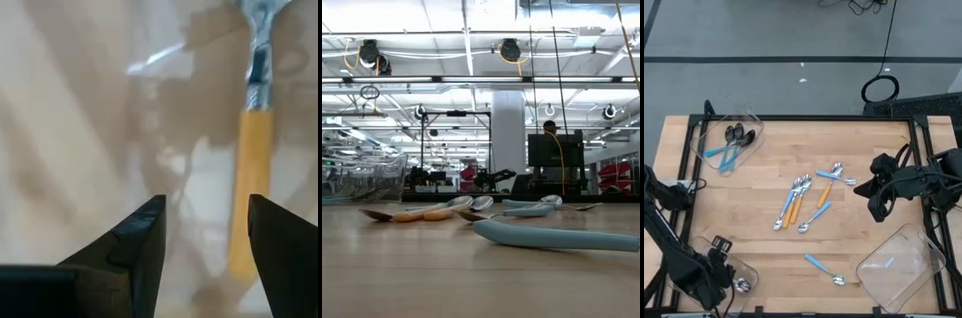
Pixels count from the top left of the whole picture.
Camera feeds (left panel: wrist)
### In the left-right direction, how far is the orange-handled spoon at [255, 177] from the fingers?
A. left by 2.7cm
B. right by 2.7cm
B

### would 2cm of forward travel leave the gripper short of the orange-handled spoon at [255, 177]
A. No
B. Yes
B

